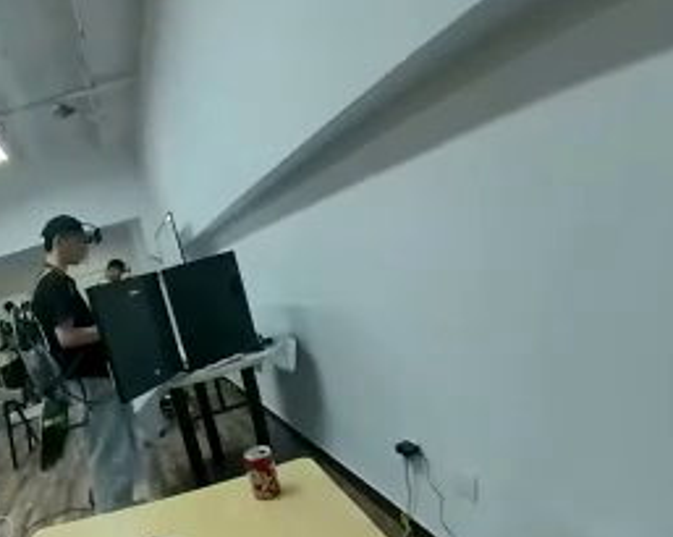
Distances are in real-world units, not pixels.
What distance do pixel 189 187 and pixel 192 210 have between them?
7.66 inches

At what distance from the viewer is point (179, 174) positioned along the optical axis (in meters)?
2.850

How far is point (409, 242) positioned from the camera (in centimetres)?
125.0

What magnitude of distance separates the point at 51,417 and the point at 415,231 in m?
1.638

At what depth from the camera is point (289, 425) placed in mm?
2497

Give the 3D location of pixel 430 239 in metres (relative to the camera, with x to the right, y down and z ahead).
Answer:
(0.257, -0.079, 1.177)

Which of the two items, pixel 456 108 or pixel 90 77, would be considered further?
pixel 90 77

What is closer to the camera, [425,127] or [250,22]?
[425,127]

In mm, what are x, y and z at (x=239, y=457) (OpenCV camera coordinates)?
(-527, 1156, 2241)

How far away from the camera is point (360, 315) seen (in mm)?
1557

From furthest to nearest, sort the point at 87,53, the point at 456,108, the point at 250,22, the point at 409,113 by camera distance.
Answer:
the point at 87,53 > the point at 250,22 > the point at 409,113 > the point at 456,108

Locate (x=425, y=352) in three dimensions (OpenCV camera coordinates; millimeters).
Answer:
(278, 246, 1278)

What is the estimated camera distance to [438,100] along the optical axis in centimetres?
103.1

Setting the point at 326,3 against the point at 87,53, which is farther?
the point at 87,53

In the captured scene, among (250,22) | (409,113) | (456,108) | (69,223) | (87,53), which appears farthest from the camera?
(87,53)

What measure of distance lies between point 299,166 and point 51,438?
1.648 meters

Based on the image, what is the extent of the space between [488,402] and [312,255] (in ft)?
3.106

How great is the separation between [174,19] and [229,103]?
32.38 inches

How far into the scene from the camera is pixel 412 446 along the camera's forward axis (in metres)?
1.361

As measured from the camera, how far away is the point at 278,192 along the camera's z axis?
1917mm

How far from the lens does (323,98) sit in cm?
114.1

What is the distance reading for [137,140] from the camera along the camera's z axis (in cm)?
417.4

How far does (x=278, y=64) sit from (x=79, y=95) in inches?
105.56
